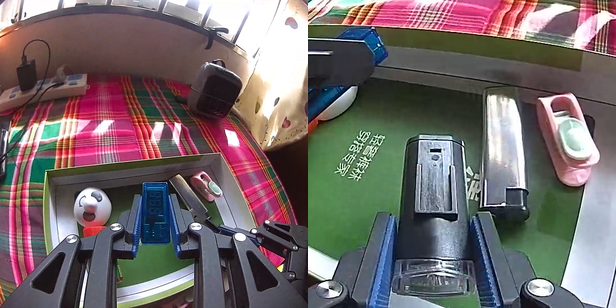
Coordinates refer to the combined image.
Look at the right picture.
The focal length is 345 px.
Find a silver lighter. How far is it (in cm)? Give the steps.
Pixel: (504, 147)
Opposite edges: (483, 156), (524, 156)
Size in pixels = 524 - 483 = 41 px
Actual size ≈ 2.0 cm
Depth = focal length × actual size / size in pixels = 345 × 2.0 / 41 = 16.8 cm
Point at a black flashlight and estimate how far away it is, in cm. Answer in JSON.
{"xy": [434, 192], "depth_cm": 12.0}
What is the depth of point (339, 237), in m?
0.161
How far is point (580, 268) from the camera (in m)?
0.130
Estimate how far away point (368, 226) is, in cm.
16.3
